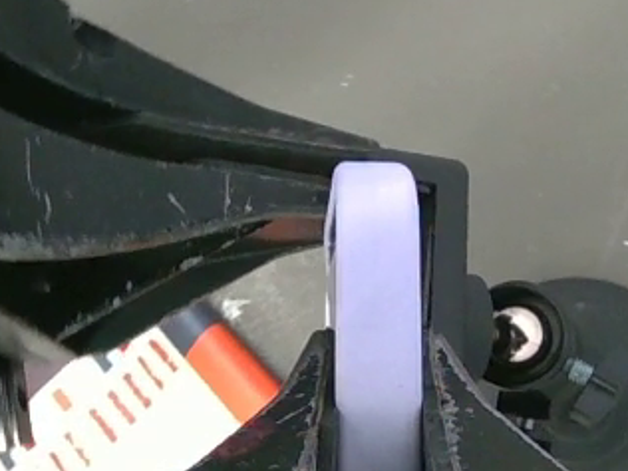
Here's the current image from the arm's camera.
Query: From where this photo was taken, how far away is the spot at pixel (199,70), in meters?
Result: About 0.450 meters.
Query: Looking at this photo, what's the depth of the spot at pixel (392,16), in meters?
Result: It's about 0.421 meters away.
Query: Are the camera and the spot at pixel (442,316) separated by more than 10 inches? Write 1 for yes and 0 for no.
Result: 0
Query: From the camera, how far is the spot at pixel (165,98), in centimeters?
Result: About 14.7 centimeters from the camera.
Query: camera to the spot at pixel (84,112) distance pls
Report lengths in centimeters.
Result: It's roughly 13.3 centimeters from the lens.
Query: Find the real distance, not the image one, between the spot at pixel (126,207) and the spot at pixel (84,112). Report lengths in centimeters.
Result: Just about 1.7 centimeters.
